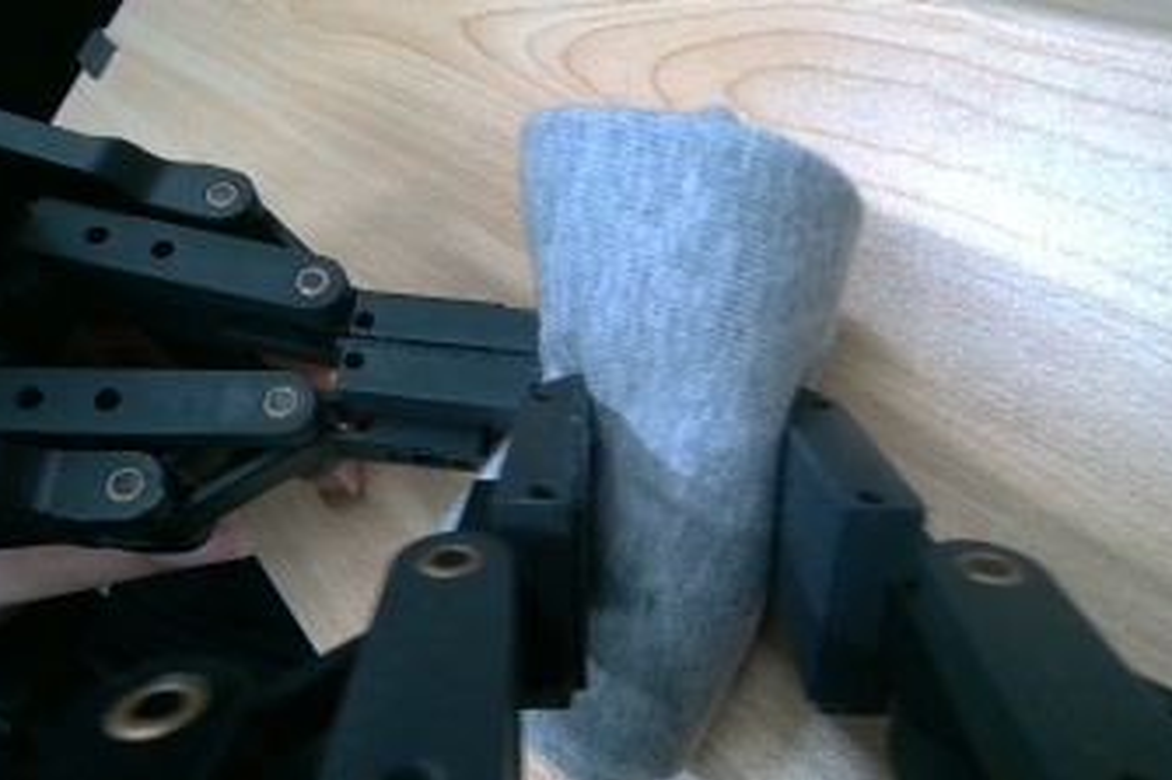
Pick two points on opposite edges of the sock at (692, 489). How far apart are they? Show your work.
Actual span ≈ 7.2 cm
Edge pixels: (692, 113), (692, 757)
Span in the image = 757 − 113 = 644 px
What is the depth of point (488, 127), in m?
0.181
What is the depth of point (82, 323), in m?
0.123
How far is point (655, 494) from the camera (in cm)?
8.1
